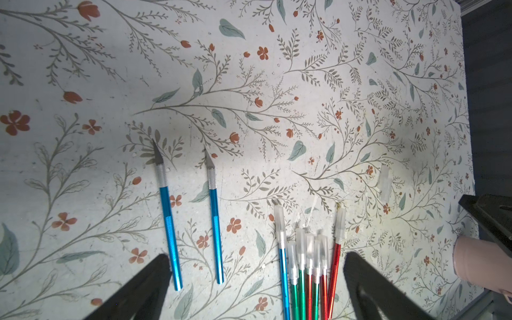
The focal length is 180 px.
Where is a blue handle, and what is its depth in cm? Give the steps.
Pixel: (164, 191)
Edge pixels: (163, 187), (179, 290)
Apparent span = sqrt((179 - 163)^2 + (290 - 187)^2) = 104 px
True span ≈ 9.3 cm
Depth = focal length * true span / apparent span = 180 * 9.3 / 104 = 16.1 cm
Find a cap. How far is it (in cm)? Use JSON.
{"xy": [278, 209], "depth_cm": 22.0}
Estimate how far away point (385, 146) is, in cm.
32.1
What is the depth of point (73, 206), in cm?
14.8
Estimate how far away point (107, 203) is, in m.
0.157
